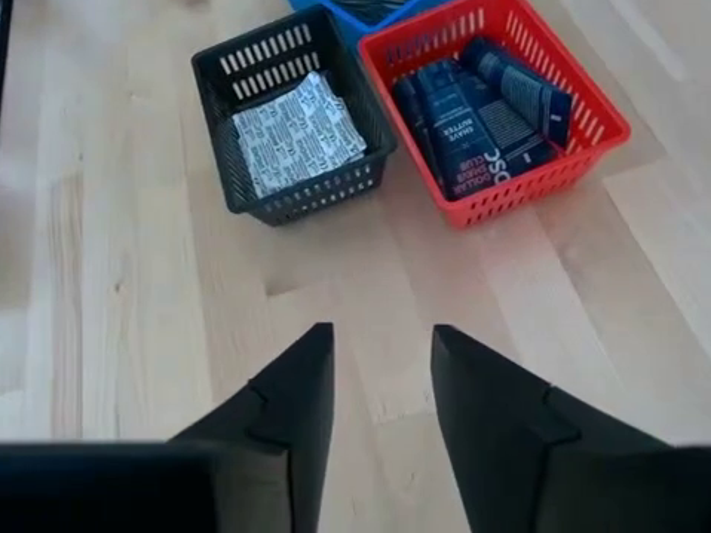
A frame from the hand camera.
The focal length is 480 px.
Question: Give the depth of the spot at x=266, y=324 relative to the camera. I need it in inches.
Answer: 12.6 in

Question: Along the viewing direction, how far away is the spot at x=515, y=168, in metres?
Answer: 0.319 m

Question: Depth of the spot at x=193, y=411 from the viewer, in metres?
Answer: 0.303 m

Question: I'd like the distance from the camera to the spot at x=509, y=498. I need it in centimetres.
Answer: 7.1 cm

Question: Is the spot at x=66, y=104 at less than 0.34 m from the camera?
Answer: no

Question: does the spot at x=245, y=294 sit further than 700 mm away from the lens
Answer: no

